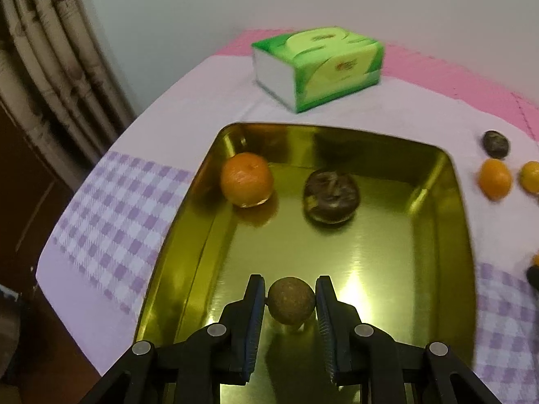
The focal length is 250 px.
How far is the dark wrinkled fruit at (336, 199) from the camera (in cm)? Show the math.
True span ≈ 4.1 cm
Edge pixels: (302, 195), (359, 202)
Apparent span = √((359 − 302)² + (202 − 195)²) = 57 px
Depth = focal length × true span / apparent span = 250 × 4.1 / 57 = 18.0 cm
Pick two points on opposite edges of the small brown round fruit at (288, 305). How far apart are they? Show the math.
True span ≈ 2.4 cm
Edge pixels: (280, 323), (301, 279)
Apparent span = √((301 − 280)² + (323 − 279)²) = 49 px
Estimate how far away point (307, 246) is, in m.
0.178
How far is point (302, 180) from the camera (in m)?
0.207
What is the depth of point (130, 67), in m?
0.649
